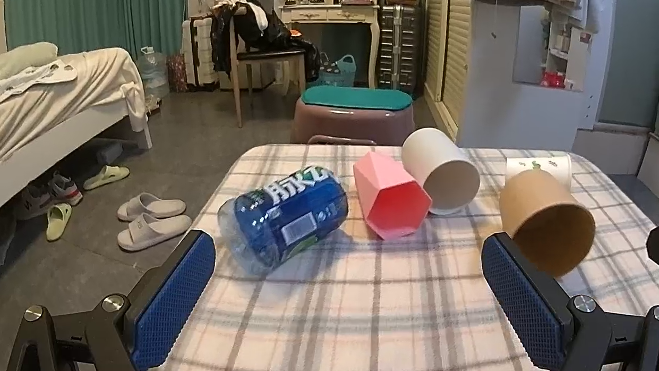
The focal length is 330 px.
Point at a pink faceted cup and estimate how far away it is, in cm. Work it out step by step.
Position in the image: (388, 201)
Edge pixels: (363, 215), (410, 175)
Apparent size = √((410 − 363)² + (215 − 175)²) = 62 px
Actual size ≈ 5.9 cm
Distance = focal length × actual size / apparent size = 330 × 5.9 / 62 = 31.4 cm
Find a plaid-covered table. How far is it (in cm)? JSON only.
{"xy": [359, 309], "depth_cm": 23.8}
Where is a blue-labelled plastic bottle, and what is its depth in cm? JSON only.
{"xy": [285, 219], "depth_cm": 26.2}
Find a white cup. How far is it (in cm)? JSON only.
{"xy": [438, 170], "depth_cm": 33.0}
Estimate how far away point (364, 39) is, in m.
2.49
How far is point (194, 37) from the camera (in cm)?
246.9
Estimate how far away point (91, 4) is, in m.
2.33
